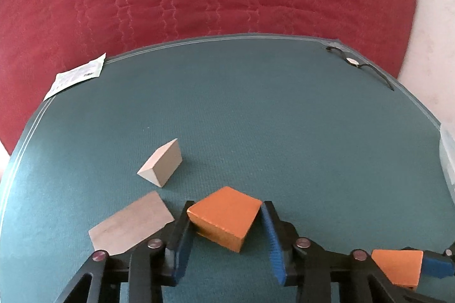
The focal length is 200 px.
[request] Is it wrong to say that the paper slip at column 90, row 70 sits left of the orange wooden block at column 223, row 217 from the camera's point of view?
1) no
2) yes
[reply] 1) no
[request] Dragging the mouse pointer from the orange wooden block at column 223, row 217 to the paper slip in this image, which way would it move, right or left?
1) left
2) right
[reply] 1) left
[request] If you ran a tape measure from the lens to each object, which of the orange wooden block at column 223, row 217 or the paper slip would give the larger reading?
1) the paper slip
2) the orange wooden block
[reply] 1) the paper slip
